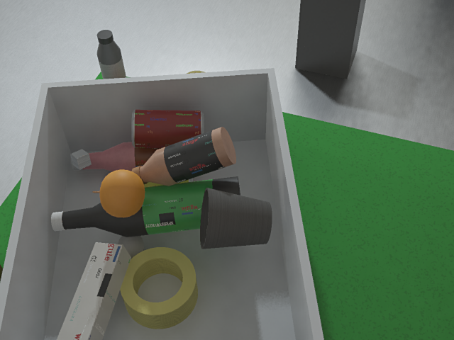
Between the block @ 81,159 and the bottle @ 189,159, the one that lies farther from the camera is the block.
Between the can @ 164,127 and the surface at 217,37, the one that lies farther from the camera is the surface at 217,37.
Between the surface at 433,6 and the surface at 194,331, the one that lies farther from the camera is the surface at 433,6.
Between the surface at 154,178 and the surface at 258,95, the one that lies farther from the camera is the surface at 258,95.
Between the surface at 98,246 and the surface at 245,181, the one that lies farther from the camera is the surface at 245,181.
